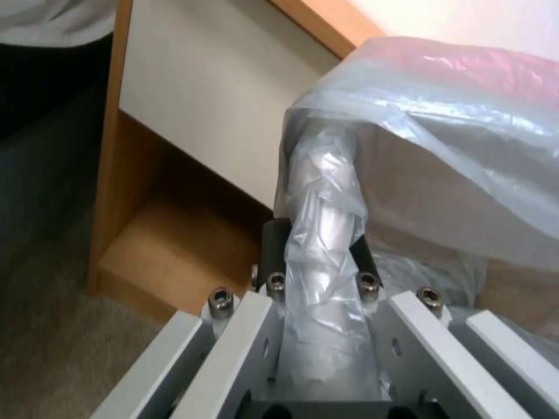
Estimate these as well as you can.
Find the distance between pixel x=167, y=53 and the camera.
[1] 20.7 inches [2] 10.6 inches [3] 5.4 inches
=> [2]
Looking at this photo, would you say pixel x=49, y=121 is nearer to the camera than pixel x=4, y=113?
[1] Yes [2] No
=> [2]
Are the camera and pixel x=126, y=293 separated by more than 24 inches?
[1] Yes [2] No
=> [2]
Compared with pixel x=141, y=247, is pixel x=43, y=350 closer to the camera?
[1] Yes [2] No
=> [1]
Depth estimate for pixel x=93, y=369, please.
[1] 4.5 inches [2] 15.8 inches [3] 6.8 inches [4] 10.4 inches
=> [2]
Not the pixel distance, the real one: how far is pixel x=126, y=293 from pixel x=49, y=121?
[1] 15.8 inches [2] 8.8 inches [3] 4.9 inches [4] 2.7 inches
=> [2]
